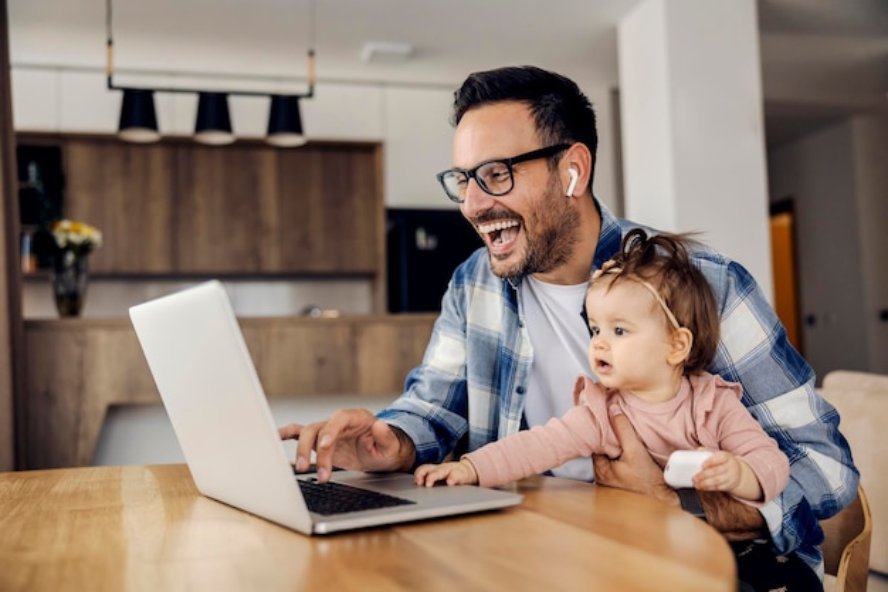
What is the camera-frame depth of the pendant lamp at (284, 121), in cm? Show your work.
Edges: (286, 95), (286, 147)
Actual size across the line of sight ≈ 26.1 cm
Size in pixels = 147 - 95 = 52 px
Focal length ≈ 890 px
Depth = focal length × actual size / size in pixels = 890 × 26.1 / 52 = 446.7 cm
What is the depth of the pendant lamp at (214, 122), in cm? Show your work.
Edges: (213, 92), (213, 145)
Actual size across the line of sight ≈ 25.8 cm
Size in pixels = 145 - 92 = 53 px
Depth = focal length × actual size / size in pixels = 890 × 25.8 / 53 = 433.2 cm
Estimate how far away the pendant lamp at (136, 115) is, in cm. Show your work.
Edges: (139, 89), (139, 142)
Actual size across the line of sight ≈ 25.8 cm
Size in pixels = 142 - 89 = 53 px
Depth = focal length × actual size / size in pixels = 890 × 25.8 / 53 = 433.2 cm
